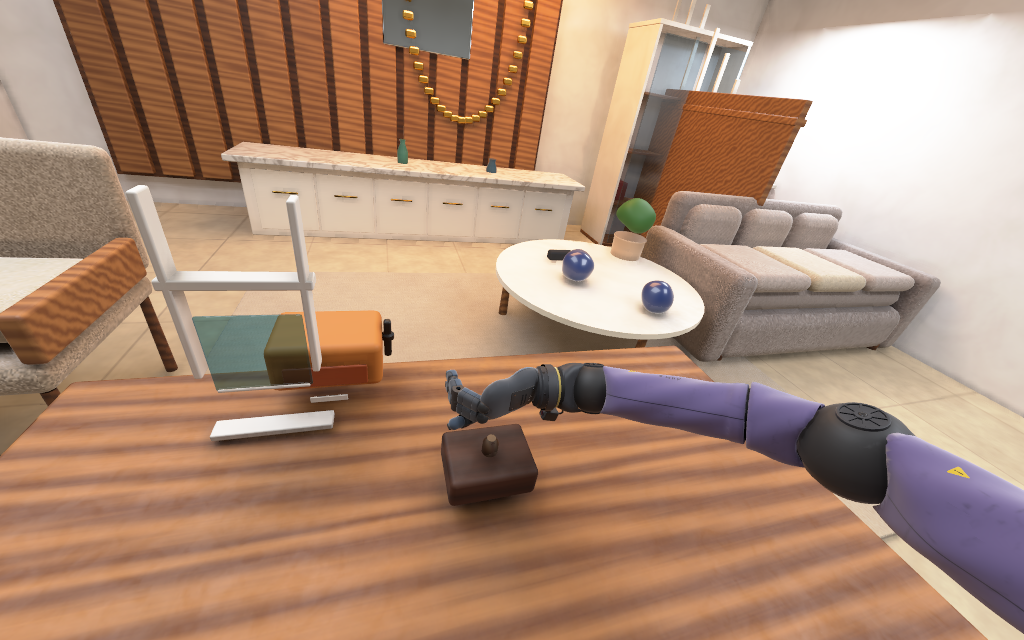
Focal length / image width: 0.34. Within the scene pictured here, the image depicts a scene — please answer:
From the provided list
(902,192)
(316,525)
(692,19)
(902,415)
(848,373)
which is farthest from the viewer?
(692,19)

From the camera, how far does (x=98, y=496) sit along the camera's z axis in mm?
509

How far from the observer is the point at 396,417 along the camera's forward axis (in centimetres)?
69.8

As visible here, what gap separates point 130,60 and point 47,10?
1.715 feet

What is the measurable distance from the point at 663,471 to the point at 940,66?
410.9cm

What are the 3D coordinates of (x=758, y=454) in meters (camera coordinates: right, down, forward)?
(0.485, 0.265, 0.749)

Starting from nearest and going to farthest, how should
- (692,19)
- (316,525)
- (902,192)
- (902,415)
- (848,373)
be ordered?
(316,525) → (902,415) → (848,373) → (902,192) → (692,19)

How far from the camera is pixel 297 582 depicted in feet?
1.504

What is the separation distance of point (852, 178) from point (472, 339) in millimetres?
3612

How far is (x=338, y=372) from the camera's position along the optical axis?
0.645 meters

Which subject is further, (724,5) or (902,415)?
(724,5)

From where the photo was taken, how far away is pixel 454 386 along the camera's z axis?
518 millimetres

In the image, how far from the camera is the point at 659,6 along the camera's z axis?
146.02 inches

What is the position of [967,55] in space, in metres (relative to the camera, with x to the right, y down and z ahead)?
(3.155, -1.832, 2.637)

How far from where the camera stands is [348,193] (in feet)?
10.348

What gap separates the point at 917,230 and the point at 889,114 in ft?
3.200

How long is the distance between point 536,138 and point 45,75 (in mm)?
3873

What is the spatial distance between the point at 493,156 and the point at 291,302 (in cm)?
249.6

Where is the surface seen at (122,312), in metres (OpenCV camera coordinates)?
(-1.411, -0.027, 1.379)

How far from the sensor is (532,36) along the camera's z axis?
3441 mm

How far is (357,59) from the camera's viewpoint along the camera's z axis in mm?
3176

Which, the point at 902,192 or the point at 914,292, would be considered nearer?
the point at 914,292
